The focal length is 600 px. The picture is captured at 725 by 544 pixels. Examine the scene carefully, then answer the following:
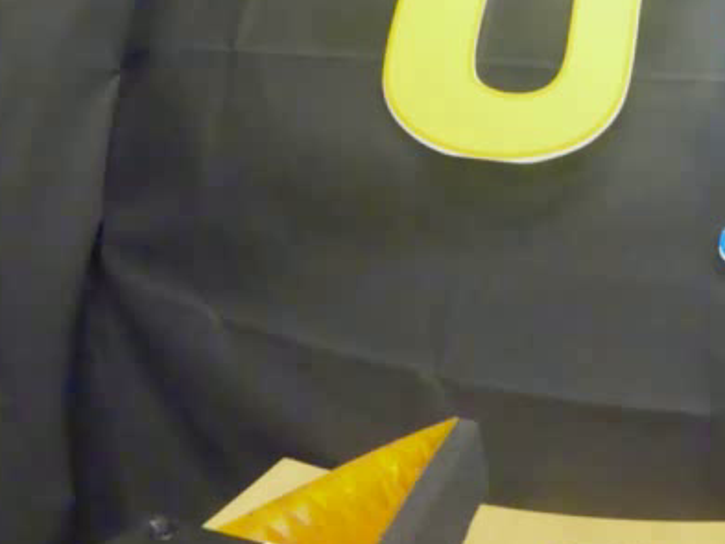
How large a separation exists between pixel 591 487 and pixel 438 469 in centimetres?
61.1

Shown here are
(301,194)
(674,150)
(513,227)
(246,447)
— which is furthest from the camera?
(246,447)

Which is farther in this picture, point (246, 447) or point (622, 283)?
point (246, 447)

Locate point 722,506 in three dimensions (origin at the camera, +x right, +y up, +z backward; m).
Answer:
(0.382, -0.350, -0.572)

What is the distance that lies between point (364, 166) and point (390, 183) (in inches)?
1.77

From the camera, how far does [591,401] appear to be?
61.8cm

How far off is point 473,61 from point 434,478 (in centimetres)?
65.0

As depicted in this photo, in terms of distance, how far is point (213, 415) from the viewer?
934mm

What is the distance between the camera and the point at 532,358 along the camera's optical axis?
2.122 feet

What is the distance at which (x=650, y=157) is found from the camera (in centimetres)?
55.9

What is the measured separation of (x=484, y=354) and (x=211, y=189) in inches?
18.85

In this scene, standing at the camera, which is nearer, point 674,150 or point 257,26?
point 674,150

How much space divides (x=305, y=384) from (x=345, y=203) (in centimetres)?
28.8

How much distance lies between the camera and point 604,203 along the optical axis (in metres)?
0.589

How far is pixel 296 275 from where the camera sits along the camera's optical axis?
802 millimetres

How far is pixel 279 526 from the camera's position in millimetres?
107

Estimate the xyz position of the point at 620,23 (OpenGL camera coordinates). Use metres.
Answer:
(0.283, 0.325, -0.569)

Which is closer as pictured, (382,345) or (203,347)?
(382,345)

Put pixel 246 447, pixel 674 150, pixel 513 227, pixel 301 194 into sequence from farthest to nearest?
pixel 246 447
pixel 301 194
pixel 513 227
pixel 674 150

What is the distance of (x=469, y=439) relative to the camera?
147 millimetres

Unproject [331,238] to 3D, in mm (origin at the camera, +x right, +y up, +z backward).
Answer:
(-41, 46, -769)

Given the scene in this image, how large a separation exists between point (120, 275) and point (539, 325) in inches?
28.39

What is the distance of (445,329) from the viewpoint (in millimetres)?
698
